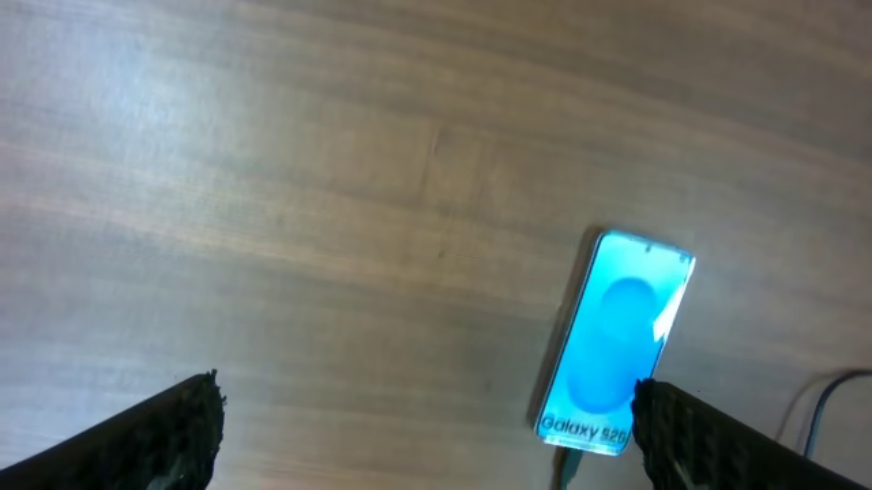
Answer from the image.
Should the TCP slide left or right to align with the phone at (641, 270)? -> Hmm, right.
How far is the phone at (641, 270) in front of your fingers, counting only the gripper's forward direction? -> The phone at (641, 270): 0.179 metres.
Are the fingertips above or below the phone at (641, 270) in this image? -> In the image, the fingertips are below the phone at (641, 270).
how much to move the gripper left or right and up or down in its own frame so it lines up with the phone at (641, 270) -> Move the gripper 0.133 metres right and 0.067 metres down.
